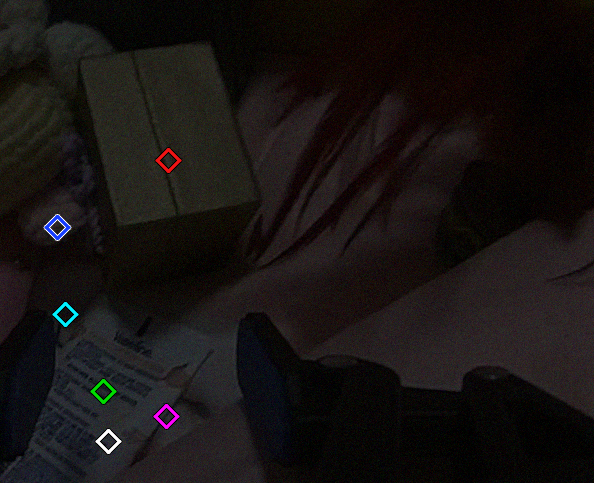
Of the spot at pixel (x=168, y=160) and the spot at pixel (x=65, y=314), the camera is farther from the spot at pixel (x=65, y=314).
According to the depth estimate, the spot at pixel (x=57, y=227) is 21.0cm from the camera.
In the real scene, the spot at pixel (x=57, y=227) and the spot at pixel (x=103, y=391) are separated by 5.5cm, point to point.
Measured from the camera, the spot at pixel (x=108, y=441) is 20.1cm away.
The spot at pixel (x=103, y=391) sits 21.6cm from the camera.
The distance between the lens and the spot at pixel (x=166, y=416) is 20.8cm.
